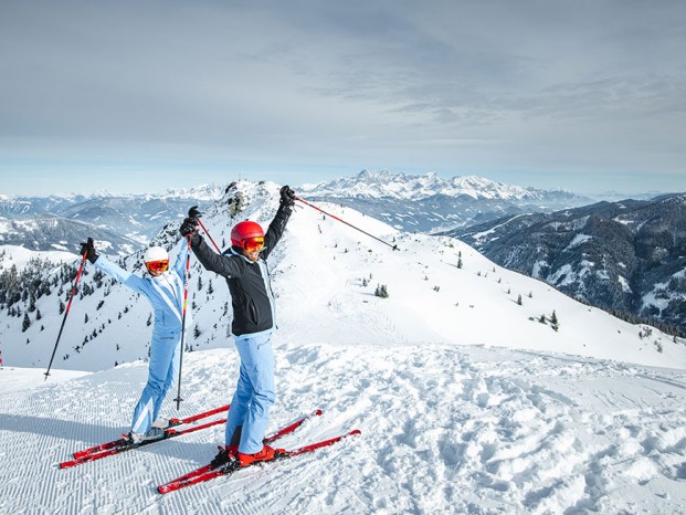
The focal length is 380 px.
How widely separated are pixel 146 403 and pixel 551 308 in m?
41.2

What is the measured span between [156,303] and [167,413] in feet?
10.8

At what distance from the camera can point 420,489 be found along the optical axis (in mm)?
5045

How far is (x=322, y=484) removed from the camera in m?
5.15

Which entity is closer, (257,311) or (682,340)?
(257,311)

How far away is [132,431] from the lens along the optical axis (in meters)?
6.38

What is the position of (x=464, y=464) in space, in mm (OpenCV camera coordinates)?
(1736, 2985, 5493)

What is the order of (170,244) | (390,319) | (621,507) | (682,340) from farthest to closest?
(170,244) → (682,340) → (390,319) → (621,507)

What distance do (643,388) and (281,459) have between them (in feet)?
23.4

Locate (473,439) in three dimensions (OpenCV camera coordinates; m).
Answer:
(2.07, 2.91, 6.10)

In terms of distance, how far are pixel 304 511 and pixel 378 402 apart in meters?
3.57

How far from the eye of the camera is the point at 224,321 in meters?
33.0

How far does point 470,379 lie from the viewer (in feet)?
28.8

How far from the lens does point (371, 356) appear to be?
11410mm

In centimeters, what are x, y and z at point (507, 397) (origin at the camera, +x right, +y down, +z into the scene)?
(327, 280, 765)

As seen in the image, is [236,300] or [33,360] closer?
[236,300]

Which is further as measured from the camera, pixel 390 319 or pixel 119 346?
pixel 119 346

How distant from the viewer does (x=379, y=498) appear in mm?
4865

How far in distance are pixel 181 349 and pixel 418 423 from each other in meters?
4.49

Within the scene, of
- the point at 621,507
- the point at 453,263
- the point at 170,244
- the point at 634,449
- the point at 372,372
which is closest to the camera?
the point at 621,507

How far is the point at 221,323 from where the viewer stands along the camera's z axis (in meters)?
32.7

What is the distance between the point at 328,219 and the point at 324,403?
48.7 m

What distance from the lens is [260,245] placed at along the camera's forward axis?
5.41 metres
